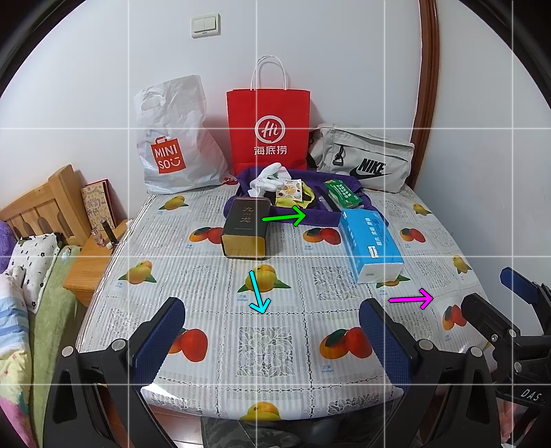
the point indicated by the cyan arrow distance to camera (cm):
31.7
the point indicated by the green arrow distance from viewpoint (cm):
46.3
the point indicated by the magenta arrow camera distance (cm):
31.8
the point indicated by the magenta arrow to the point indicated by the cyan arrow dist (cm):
32.7
